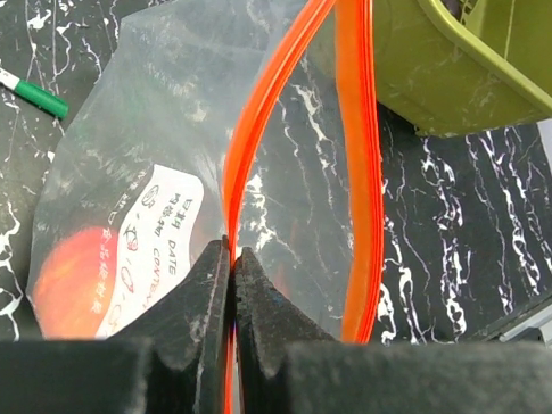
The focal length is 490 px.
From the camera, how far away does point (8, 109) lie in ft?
1.142

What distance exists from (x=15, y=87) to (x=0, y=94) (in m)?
0.013

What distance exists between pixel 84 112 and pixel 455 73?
1.022 ft

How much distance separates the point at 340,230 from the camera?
50.4cm

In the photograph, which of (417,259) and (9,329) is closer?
(9,329)

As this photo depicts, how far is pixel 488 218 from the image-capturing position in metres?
0.637

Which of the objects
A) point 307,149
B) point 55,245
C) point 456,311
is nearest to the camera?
point 55,245

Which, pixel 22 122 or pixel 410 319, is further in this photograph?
pixel 410 319

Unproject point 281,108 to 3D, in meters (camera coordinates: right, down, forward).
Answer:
(0.005, -0.097, 0.484)

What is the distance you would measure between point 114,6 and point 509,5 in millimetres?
489

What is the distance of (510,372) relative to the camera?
35mm

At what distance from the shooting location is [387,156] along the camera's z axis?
55.4cm

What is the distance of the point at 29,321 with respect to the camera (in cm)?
34.1

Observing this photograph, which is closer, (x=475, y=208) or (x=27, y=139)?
(x=27, y=139)

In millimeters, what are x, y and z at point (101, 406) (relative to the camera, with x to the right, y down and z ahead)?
(-11, 13, 31)

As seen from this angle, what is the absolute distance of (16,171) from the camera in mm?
347

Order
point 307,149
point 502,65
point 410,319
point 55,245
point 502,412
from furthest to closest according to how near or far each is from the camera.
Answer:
point 410,319 → point 307,149 → point 502,65 → point 55,245 → point 502,412

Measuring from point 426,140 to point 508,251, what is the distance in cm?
18.9

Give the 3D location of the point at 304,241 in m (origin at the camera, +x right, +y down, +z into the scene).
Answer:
(0.026, 0.033, 0.478)

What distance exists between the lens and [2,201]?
340 millimetres

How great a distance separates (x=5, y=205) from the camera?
0.341 m

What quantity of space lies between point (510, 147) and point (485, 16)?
175 mm

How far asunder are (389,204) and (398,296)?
99mm
